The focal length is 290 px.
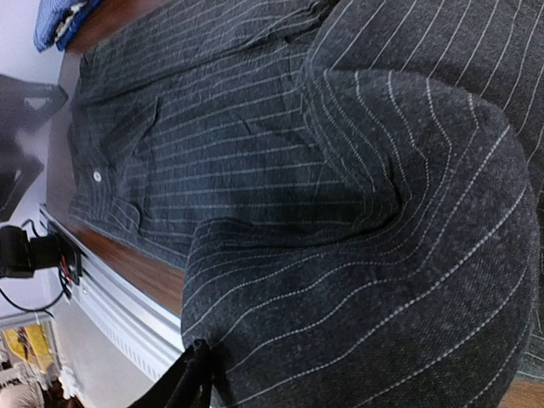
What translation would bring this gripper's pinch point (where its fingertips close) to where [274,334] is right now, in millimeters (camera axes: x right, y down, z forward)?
(-2, -15, -12)

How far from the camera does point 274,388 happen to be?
0.069m

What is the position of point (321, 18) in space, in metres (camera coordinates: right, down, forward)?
(0.028, -0.112, 0.149)

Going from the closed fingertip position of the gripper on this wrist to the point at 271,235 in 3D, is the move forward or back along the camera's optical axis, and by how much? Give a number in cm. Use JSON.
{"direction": "forward", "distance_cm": 8.6}

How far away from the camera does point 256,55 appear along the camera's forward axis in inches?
7.13

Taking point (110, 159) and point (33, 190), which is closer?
point (110, 159)

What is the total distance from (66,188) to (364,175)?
50.3cm

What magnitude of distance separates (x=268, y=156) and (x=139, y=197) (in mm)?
153

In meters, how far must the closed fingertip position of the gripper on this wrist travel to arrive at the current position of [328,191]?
0.098

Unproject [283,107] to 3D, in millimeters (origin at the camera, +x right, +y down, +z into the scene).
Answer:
(5, -59, 174)

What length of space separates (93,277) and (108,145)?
0.215 m

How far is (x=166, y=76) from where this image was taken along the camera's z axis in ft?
0.800

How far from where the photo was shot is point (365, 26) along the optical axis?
12.2cm

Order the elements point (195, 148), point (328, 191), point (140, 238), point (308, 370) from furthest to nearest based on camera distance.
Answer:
point (140, 238)
point (195, 148)
point (328, 191)
point (308, 370)

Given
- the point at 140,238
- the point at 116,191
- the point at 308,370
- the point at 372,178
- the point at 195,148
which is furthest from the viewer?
the point at 116,191

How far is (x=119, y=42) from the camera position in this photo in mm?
291

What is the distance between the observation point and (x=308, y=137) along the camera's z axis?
6.67 inches

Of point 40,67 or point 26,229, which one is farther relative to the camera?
point 26,229

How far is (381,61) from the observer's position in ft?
0.407

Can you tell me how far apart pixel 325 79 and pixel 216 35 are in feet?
0.408

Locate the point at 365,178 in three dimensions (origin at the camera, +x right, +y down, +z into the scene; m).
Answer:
(0.046, -0.012, 0.144)

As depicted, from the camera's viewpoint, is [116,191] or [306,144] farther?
[116,191]

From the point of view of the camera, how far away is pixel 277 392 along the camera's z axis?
2.66 inches

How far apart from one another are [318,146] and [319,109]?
2.4cm

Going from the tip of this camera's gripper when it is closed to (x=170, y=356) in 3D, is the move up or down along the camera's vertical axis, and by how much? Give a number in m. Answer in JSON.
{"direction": "down", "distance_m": 0.116}

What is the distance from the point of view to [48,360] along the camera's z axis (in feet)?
2.154

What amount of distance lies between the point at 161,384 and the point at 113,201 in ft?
0.903
